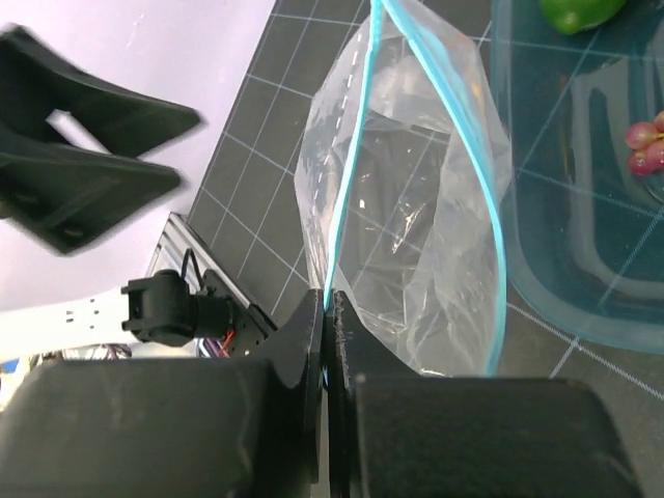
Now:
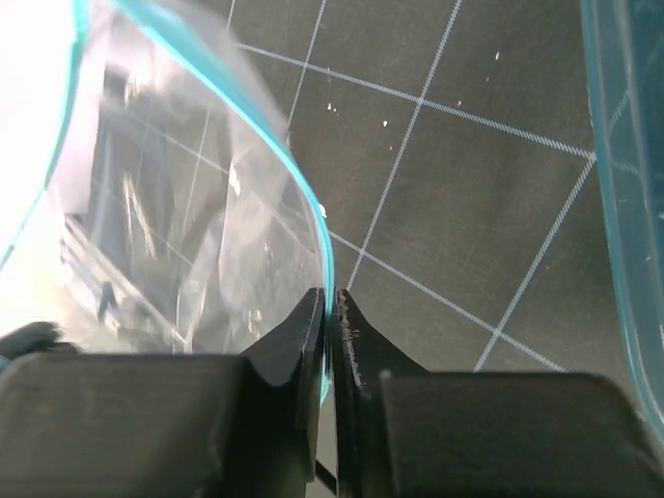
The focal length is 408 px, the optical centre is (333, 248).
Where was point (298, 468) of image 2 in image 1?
on the gripper
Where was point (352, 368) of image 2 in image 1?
on the gripper
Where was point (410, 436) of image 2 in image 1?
on the gripper
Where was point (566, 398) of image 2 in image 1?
on the gripper
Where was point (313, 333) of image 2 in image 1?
on the gripper
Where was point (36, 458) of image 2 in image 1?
on the gripper
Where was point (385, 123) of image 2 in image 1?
[409, 151]
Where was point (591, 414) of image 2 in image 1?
on the gripper
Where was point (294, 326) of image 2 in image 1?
on the gripper
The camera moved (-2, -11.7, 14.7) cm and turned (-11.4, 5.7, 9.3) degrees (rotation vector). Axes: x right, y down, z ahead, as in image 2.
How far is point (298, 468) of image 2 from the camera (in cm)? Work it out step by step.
Same point in image 1: it moves with the camera, so can't triangulate
Depth ≈ 7.0 cm
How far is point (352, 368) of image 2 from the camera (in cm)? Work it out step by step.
Same point in image 1: it moves with the camera, so can't triangulate
Depth ≈ 7.5 cm
